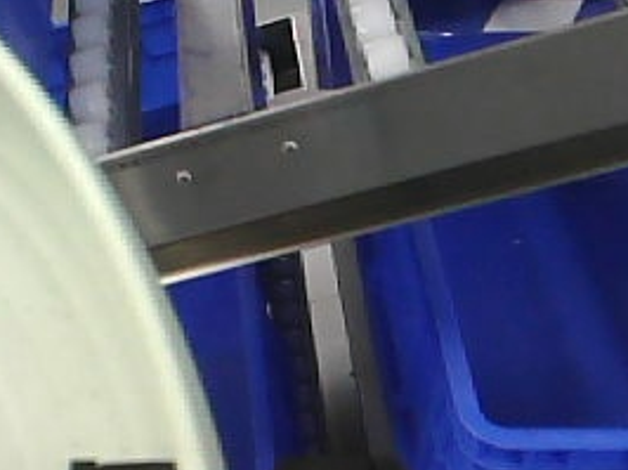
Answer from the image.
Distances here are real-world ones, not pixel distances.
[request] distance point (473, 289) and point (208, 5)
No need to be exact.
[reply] 599 millimeters
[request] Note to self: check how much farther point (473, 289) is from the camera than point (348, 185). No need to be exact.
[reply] by 624 millimeters
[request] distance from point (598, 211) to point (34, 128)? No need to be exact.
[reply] Around 1129 millimeters.
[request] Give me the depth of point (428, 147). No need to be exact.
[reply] Maybe 543 millimeters.
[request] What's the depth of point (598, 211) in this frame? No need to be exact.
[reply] Close to 1208 millimeters.
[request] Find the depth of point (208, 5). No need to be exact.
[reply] Point (208, 5) sits about 641 millimeters away.
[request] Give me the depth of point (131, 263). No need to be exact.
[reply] I'd say 111 millimeters.
